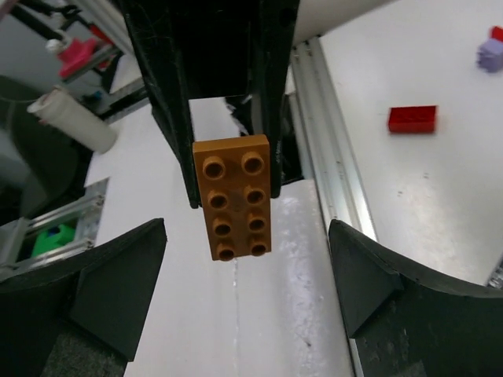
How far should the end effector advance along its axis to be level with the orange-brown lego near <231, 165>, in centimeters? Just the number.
0.7
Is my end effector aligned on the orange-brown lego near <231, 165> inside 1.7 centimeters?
nope
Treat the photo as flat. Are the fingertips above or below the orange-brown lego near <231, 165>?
below
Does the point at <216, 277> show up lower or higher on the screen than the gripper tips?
lower
